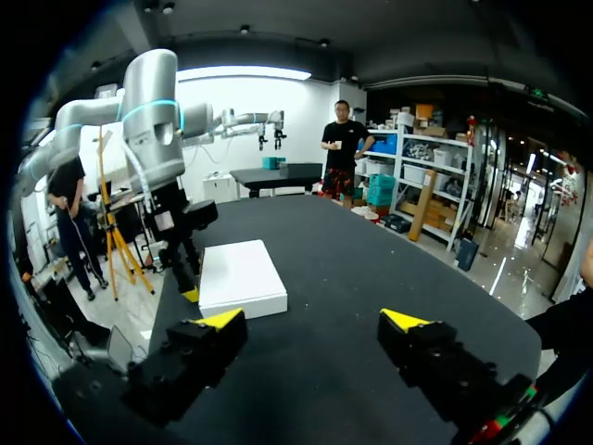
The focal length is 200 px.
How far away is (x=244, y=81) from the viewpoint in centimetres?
243.1

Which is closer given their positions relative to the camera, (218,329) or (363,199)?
(218,329)

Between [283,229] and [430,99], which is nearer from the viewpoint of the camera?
[283,229]

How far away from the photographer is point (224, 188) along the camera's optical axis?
271.8cm

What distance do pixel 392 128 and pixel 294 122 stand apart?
1.787m

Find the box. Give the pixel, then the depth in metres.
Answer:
(241, 275), 0.326 metres

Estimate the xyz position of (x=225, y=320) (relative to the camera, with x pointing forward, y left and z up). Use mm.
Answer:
(87, 43, -43)

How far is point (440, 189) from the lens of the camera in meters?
2.124

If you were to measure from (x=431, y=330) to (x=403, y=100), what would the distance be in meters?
4.019

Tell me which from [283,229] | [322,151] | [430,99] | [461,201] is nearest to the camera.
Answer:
[283,229]

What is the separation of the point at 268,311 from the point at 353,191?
2158mm

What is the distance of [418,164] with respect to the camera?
2.435m

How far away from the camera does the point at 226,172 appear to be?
297.9 cm

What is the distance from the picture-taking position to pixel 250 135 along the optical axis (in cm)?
294.6

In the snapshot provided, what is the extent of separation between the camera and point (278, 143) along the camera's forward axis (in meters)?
1.648

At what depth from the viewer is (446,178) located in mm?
2046

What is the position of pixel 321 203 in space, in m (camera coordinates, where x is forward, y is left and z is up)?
(0.941, -0.060, 0.167)

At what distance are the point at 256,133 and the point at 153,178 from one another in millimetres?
2327
